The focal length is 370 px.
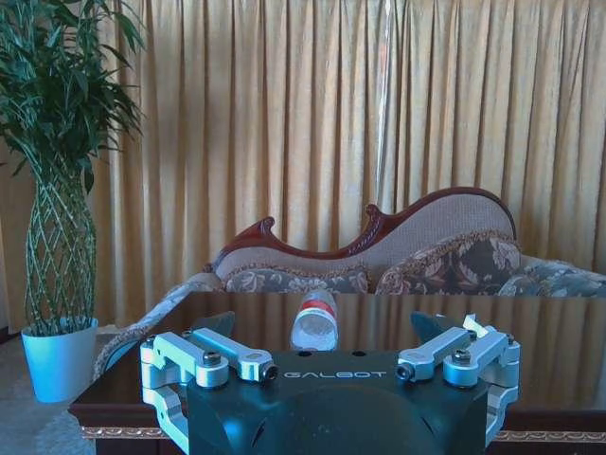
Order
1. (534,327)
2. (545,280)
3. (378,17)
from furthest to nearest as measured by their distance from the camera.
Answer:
(378,17) > (545,280) > (534,327)

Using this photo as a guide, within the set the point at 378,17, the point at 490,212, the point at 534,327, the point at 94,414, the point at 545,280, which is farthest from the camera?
the point at 378,17

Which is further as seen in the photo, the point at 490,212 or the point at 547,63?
the point at 547,63

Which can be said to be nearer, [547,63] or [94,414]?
[94,414]

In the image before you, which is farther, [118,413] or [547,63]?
[547,63]

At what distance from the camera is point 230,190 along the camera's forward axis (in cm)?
252.4

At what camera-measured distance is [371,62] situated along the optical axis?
2438mm

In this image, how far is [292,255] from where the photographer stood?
1.98 m

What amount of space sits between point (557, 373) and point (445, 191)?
1.65 meters

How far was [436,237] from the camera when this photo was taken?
1.94 m

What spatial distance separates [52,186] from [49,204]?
0.284ft

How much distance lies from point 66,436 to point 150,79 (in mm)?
2031

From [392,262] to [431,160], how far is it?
1001mm

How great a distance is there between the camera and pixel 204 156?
2478mm

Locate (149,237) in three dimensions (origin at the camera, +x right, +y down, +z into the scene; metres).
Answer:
(-1.032, 0.032, 2.481)

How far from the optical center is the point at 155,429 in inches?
15.60

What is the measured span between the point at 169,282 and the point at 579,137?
3.02 m

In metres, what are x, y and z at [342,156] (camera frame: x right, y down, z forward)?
(0.257, -0.508, 2.503)

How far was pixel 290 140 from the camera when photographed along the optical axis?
8.144 ft

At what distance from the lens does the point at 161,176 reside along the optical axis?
247.4 centimetres

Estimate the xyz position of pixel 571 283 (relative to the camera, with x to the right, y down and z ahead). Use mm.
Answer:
(978, 187, 1351)

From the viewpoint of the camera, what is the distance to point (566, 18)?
2494mm

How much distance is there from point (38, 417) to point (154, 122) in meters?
1.74
